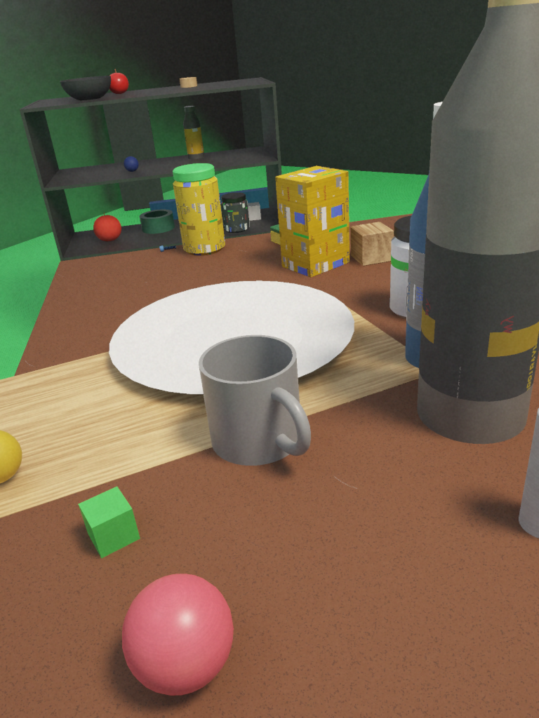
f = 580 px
how far away is the cube at (109, 522) from the block at (371, 243)
A rough figure will do.
54 centimetres

Tell me which of the plate at (220, 315) and the mug at (255, 404) sits nearer to the lens.
the mug

Depth of point (493, 378) from the viewer? A rough figure will do.
42 centimetres

Please compare the cube at (109, 522) and the block at (371, 243) and say which is nearer to the camera.
the cube

So how far away from us is point (271, 454) in this picture? A rough figure will do.
45 centimetres

What's the depth to point (193, 154)? A rough figure will do.
180 centimetres

How far from the camera would you say point (525, 125) is? A rough figure will do.
34 centimetres

